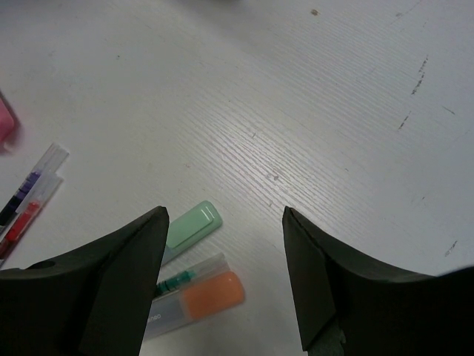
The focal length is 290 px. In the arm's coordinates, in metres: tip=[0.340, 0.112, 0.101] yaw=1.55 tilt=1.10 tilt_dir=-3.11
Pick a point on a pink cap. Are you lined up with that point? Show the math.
Pink cap: at (7, 124)
Spot straight below the gripper: (239, 226)
Offset right in the picture: about -0.214 m
Offset up in the picture: about 0.090 m
Picture right, in the arm's axes = (cos(yaw), sin(yaw)) = (cos(1.55), sin(1.55)) = (0.021, 1.000)
Picture up, in the arm's axes = (-sin(yaw), cos(yaw)) = (-1.000, 0.021)
Move = offset right * picture right + offset up * picture up = -0.214 * (0.021, 1.000) + 0.090 * (-1.000, 0.021) = (-0.094, -0.212) m
Goal = tip + move = (0.340, 0.112) + (-0.094, -0.212) = (0.246, -0.100) m
Length of the move = sqrt((-0.094)^2 + (-0.212)^2) = 0.232 m
Lined up (within 0.02 m)? 0.232 >= 0.02, so no
